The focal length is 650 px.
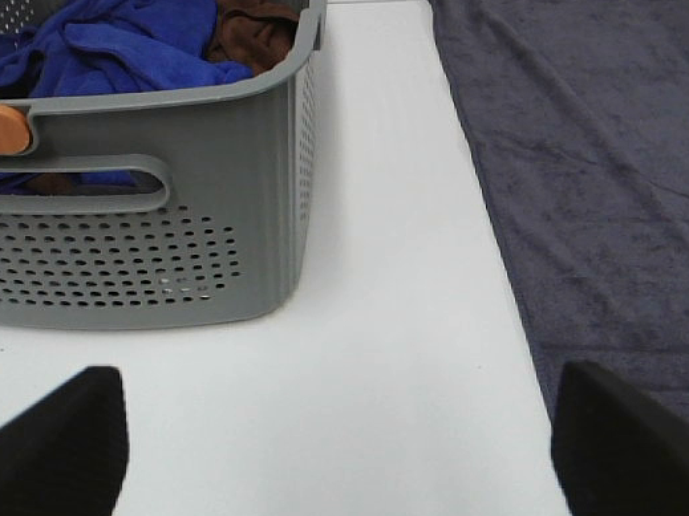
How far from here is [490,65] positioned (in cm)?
63.4

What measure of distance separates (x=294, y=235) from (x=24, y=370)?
0.611 feet

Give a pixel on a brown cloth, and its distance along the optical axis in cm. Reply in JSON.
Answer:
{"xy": [250, 15], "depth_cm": 56.5}

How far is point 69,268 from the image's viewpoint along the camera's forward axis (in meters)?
0.367

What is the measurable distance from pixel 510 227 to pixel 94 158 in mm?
310

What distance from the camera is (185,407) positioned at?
39.5cm

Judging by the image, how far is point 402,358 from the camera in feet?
1.376

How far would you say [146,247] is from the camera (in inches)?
14.02

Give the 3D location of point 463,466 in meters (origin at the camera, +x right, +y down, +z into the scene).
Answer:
(0.067, 0.117, 0.375)

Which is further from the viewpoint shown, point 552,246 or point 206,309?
point 552,246

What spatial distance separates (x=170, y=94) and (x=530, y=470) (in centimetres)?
27.7

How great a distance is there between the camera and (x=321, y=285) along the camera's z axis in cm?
45.5

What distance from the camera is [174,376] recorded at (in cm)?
40.8

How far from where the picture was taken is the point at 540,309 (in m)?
0.447

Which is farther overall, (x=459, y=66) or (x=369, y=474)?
(x=459, y=66)

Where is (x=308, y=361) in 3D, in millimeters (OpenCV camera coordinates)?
(-23, 66, 417)

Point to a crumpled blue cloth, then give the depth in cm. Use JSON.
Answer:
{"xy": [118, 37], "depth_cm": 47.2}

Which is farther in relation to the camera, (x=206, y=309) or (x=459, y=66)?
(x=459, y=66)

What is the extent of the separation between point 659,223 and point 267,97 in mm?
346
